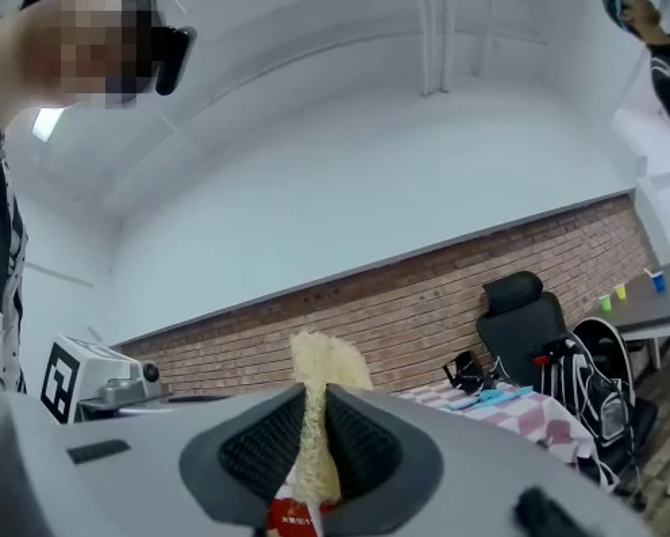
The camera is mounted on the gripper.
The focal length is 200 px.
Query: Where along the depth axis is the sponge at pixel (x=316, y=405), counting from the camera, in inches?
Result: 3.8 in.
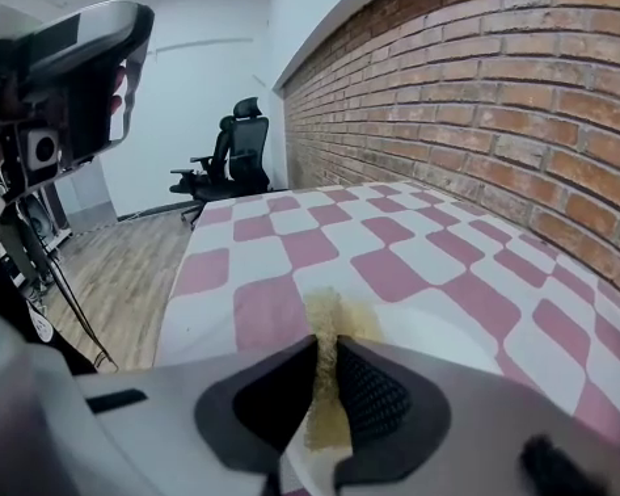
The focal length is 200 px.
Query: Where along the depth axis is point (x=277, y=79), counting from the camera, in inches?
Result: 65.2 in.
